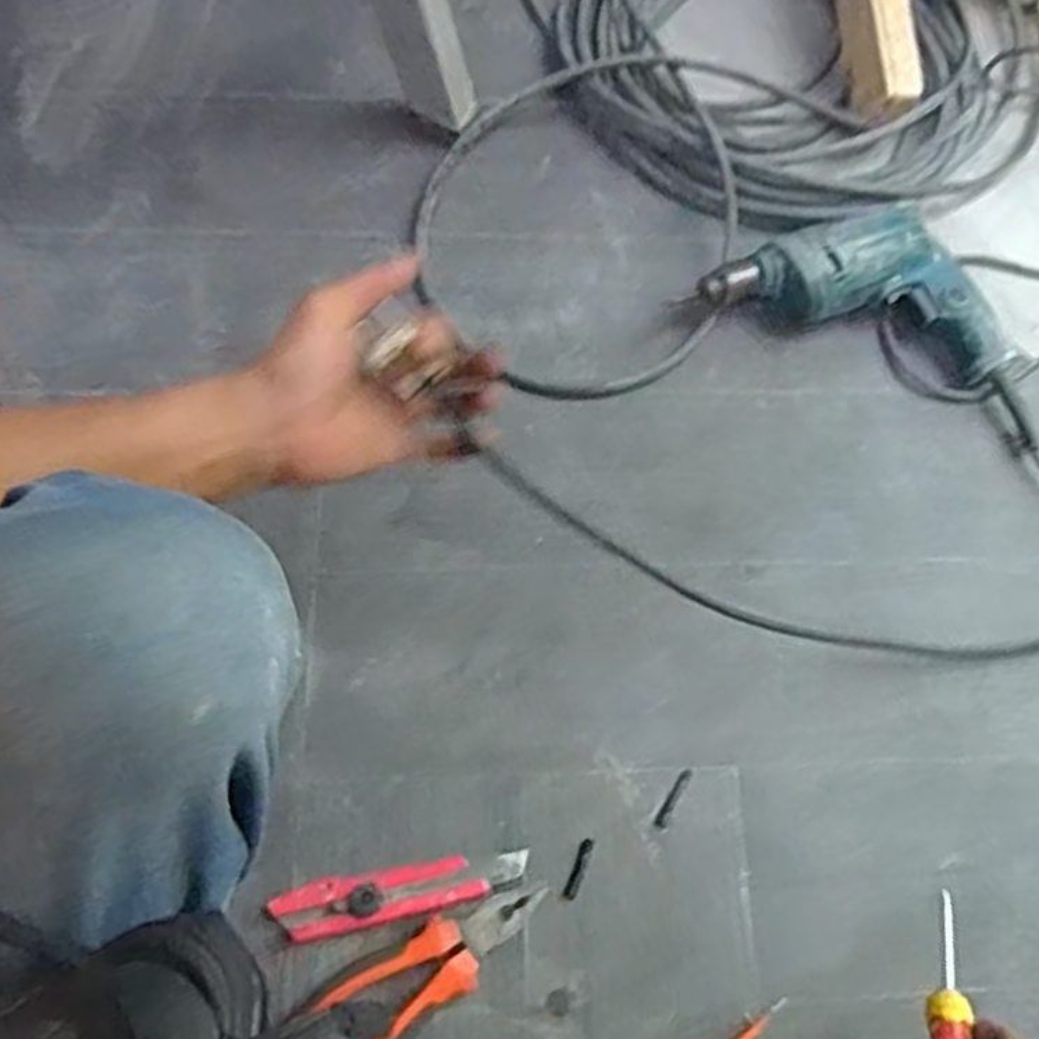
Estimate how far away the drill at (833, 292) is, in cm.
78.4
